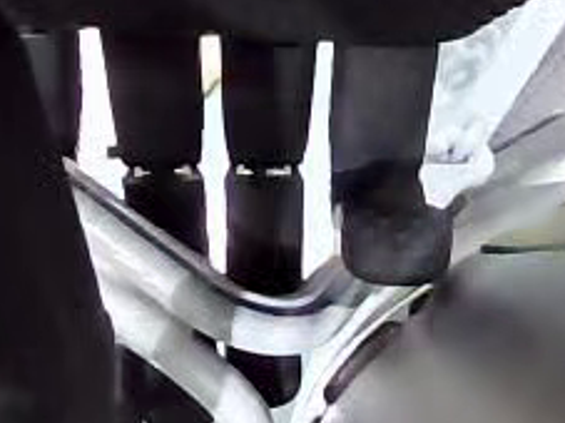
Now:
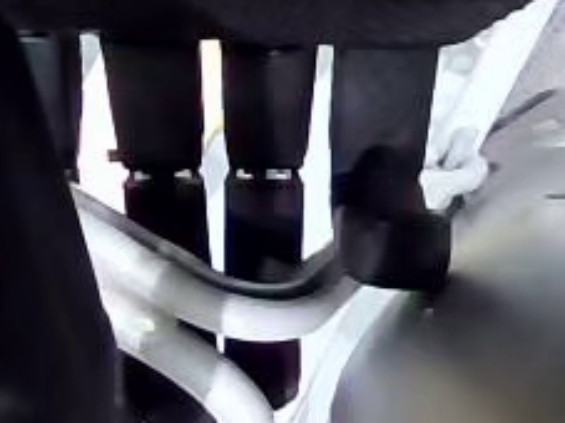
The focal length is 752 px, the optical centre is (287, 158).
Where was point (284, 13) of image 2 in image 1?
on the gripper
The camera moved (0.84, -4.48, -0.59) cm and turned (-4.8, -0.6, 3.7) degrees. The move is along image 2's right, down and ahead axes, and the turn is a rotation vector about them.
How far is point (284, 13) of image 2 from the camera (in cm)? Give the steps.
Match in image 1: it moves with the camera, so can't triangulate
Depth ≈ 7.2 cm
